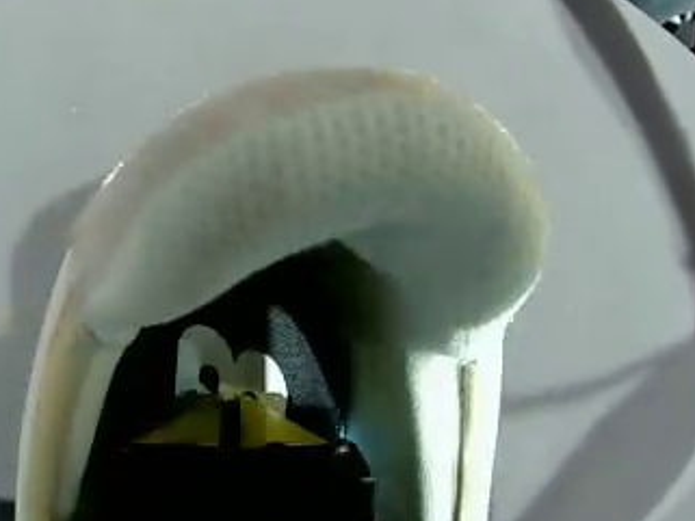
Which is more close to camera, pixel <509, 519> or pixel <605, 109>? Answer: pixel <509, 519>
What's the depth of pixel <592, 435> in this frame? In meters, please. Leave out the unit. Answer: 0.206
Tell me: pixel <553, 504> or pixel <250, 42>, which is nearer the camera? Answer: pixel <250, 42>
